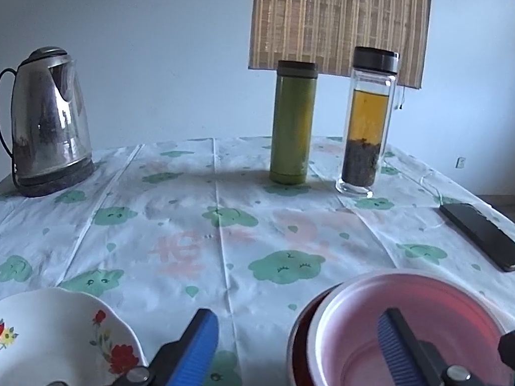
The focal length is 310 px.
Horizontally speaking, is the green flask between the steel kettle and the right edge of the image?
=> yes
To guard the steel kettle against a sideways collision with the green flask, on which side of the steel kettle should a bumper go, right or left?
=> right
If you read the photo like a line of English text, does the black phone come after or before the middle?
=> after
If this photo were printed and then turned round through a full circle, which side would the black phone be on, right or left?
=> right
